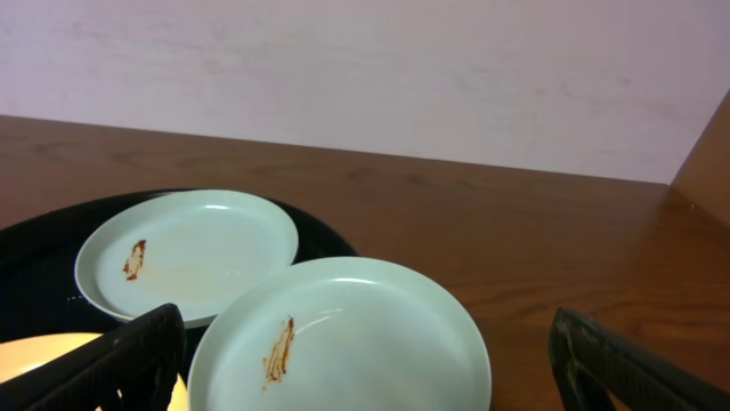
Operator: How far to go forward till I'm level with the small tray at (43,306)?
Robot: Estimated 141 millimetres.
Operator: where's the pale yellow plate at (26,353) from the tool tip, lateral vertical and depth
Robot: Approximately 212 millimetres to the left, 111 millimetres down and 98 millimetres forward.
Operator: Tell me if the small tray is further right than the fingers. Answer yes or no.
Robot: no
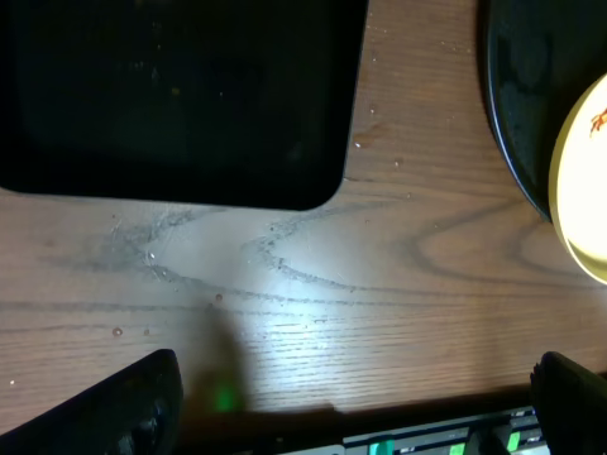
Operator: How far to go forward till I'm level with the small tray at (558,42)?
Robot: Estimated 251 millimetres.
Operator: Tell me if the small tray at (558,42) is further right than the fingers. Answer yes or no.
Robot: yes
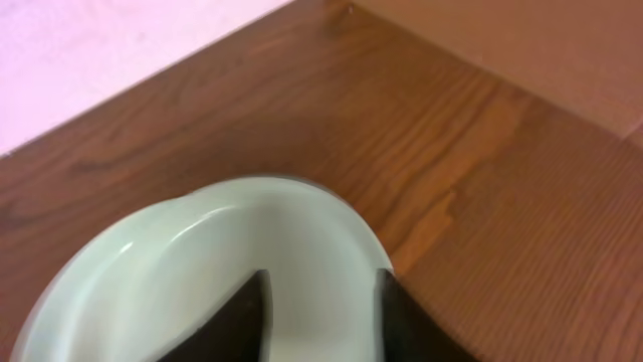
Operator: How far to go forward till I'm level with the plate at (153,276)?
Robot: Estimated 112 millimetres.
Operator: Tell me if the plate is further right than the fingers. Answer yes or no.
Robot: no
